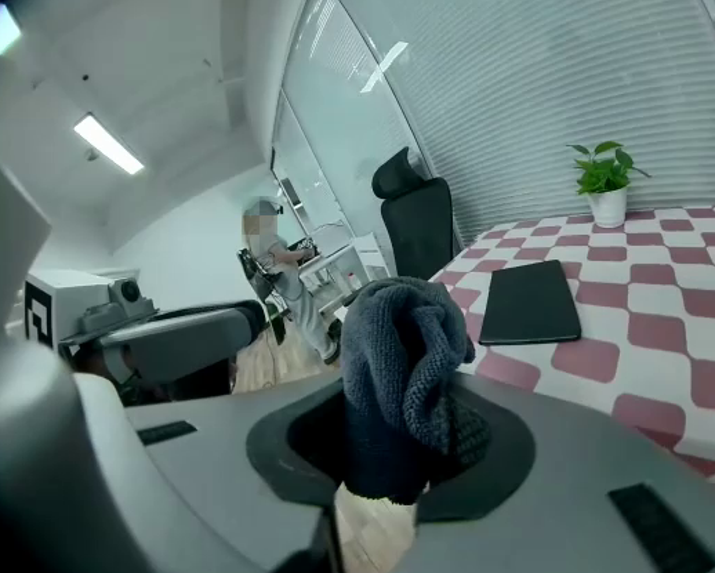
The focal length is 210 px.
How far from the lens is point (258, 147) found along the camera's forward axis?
3.025 m

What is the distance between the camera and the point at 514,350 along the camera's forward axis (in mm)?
243

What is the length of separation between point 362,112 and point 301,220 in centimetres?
268.5

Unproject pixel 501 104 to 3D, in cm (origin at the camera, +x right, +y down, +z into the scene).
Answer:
(43.6, -57.0, 40.6)

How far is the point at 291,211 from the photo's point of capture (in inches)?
134.40

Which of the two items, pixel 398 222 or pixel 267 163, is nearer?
pixel 398 222

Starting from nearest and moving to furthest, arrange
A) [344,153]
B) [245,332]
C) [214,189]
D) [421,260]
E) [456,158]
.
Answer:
[245,332] → [456,158] → [421,260] → [344,153] → [214,189]

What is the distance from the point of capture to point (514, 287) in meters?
0.329

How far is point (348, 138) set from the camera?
3.700 feet

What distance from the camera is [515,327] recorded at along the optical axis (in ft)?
0.853

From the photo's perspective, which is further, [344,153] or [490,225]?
[344,153]

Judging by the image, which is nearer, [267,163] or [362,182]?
[362,182]

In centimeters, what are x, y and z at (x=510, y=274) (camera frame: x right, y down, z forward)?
(32.3, -2.0, 37.0)

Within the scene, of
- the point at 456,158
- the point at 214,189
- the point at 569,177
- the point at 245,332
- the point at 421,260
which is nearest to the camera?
the point at 245,332

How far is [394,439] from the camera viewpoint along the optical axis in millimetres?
75

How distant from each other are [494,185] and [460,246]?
0.364 metres

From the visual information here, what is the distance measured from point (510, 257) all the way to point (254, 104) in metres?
3.359

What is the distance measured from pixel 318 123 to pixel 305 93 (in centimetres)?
26.5

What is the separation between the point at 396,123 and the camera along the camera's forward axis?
780 millimetres

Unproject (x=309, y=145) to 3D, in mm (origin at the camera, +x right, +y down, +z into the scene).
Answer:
(-454, -1210, 1580)

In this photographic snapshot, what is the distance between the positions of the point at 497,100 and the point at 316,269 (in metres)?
1.637

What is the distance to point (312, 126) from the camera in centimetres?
137.1

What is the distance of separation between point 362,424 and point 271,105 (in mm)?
2725
